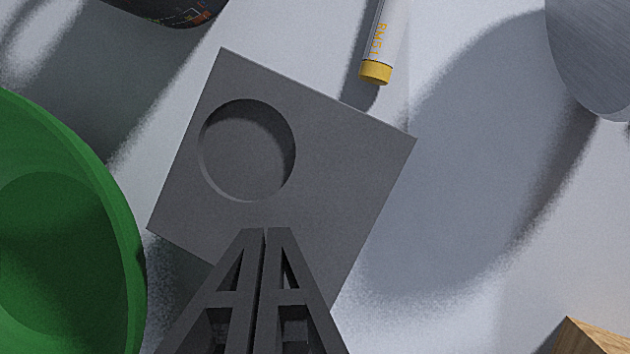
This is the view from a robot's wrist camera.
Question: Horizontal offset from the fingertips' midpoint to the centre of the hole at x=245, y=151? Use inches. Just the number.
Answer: 1.2

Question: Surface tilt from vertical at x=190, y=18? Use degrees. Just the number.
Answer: 5

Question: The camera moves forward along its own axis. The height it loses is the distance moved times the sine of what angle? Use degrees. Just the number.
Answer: 79

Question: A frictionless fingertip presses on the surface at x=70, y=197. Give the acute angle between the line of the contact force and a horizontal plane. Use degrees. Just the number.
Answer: 90

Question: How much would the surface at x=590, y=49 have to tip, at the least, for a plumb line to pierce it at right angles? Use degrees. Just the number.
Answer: 90

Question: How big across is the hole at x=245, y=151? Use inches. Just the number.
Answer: 1.5

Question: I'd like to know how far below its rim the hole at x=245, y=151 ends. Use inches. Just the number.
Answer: 0.2

